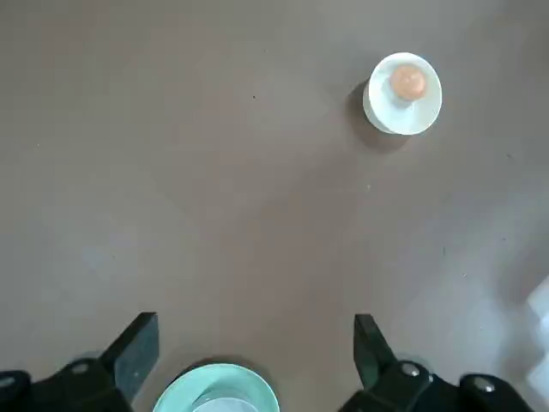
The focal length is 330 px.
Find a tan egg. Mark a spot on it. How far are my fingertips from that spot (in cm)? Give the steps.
Where the fingertips would meet: pixel (258, 318), depth ≈ 15.6 cm
Tan egg: pixel (408, 81), depth ≈ 49.2 cm
Ahead = object depth - fingertip depth = 49.2 - 15.6 = 33.6 cm
Right of the fingertips ≈ 20.5 cm
Down from the fingertips ≈ -24.2 cm
Total distance = √(ahead² + right² + down²) = √(33.6² + 20.5² + (-24.2)²) = 46.2 cm
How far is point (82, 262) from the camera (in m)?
0.452
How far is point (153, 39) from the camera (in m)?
0.459
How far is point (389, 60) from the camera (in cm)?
47.8
